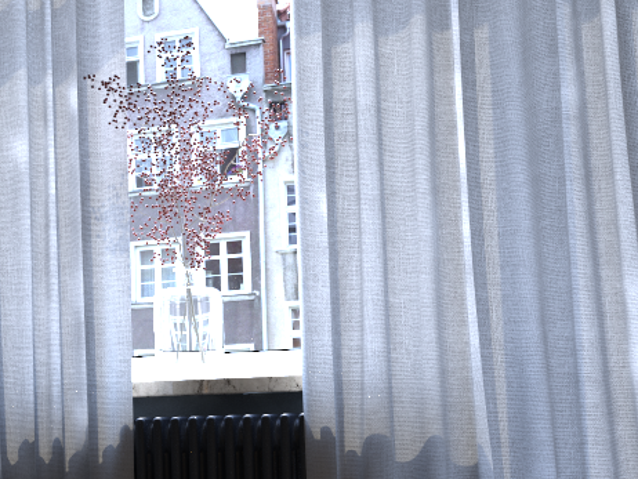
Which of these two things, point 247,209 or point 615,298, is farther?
point 247,209

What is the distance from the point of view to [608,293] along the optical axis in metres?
2.57

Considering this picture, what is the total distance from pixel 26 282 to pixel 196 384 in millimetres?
500

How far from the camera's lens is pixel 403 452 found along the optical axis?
105 inches

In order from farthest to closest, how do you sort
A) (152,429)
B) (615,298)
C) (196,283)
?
1. (196,283)
2. (152,429)
3. (615,298)

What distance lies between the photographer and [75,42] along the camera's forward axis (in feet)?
10.1

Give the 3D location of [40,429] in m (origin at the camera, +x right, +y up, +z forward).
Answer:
(-0.68, -0.46, 2.92)

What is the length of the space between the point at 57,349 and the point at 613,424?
1.33 meters

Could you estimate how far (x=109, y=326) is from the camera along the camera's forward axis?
2935mm

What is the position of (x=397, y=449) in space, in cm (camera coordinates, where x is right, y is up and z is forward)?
(17, -46, 268)

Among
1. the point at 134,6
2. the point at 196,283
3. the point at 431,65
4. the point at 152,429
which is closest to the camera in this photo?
the point at 431,65

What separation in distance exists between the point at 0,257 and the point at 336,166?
880mm

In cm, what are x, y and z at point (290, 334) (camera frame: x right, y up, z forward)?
(-8, -25, 323)

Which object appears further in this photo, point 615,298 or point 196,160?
point 196,160

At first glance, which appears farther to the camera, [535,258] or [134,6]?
[134,6]

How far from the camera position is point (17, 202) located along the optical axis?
3.05m

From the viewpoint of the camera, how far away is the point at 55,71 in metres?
3.01

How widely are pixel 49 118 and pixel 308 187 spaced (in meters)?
0.71

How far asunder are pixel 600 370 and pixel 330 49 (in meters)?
0.93

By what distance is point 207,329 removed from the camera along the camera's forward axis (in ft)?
10.1

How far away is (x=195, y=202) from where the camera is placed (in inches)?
122

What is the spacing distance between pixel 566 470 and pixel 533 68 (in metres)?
0.86

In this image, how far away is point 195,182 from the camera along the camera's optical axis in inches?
132
